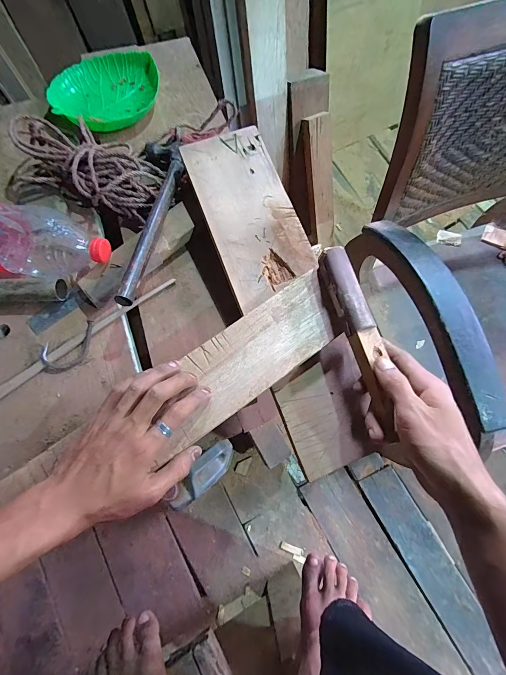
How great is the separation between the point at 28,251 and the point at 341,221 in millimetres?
1126

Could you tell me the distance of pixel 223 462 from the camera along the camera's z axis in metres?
0.790

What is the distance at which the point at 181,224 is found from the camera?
0.449 meters

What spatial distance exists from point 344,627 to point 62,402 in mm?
396

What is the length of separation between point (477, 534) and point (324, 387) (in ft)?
0.601

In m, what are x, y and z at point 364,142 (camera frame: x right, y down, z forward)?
(0.484, -0.845, 1.368)

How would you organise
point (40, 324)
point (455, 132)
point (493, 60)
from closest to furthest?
point (40, 324)
point (493, 60)
point (455, 132)

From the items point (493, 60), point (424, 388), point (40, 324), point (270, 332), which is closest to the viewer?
point (424, 388)

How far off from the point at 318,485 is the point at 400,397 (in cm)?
81.1

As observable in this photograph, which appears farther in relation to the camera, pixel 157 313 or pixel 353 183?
pixel 353 183

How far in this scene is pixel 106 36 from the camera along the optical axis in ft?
2.325

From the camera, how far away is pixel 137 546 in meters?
0.930

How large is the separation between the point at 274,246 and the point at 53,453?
1.152ft

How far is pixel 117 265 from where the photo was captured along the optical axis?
17.00 inches

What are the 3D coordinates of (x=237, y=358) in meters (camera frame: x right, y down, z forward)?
(-0.018, 0.024, 0.361)

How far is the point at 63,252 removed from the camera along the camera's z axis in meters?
0.453

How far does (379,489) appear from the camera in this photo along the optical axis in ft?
3.190

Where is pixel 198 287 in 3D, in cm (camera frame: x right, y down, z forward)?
(-7.7, -7.1, 44.6)

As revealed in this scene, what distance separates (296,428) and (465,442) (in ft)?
0.532

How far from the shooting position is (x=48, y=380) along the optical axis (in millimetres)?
396

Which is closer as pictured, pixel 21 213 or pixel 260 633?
pixel 21 213

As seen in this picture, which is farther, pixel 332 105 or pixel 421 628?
pixel 332 105

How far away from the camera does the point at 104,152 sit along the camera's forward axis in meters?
0.468
